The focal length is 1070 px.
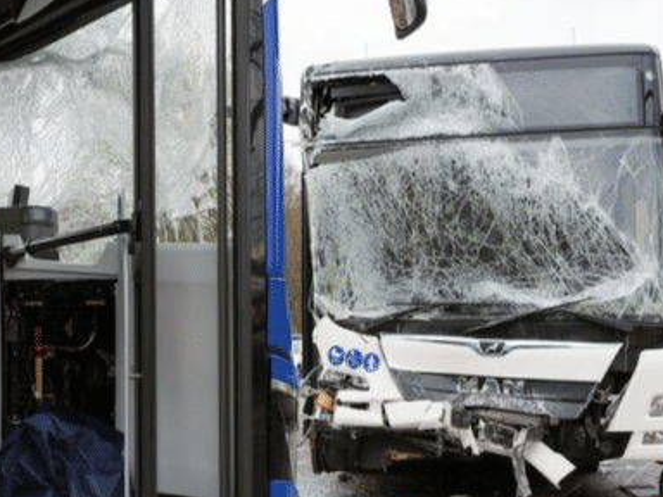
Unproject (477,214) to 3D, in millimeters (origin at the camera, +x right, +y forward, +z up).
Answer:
(1009, 7479, 233)

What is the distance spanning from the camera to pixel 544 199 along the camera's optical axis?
290 inches

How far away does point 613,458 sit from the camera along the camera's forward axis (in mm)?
7159

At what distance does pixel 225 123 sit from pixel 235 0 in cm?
41

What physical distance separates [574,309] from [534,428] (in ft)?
2.74

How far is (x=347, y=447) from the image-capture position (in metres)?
7.45

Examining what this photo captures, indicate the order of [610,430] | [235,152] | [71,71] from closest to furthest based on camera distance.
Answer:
[235,152]
[71,71]
[610,430]

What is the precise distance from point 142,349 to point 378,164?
14.7 feet

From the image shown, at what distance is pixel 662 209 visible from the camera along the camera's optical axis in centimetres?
723

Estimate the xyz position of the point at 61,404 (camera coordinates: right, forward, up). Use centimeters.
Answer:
(-121, 474, -70)

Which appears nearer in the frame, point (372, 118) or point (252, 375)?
point (252, 375)

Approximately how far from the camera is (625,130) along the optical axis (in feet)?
23.7

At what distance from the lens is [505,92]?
746 centimetres

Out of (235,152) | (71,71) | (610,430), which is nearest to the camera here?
(235,152)

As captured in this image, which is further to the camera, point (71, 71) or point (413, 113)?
point (413, 113)

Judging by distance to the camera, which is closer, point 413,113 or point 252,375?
point 252,375

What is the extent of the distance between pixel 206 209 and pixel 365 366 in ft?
12.5

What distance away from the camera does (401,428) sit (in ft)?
23.5

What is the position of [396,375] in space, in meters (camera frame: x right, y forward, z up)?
(0.44, 7.34, -0.87)

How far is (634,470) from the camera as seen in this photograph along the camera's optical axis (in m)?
9.32

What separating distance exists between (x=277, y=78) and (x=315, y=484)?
555cm

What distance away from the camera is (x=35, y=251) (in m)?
4.64

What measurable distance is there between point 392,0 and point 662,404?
4.30 m
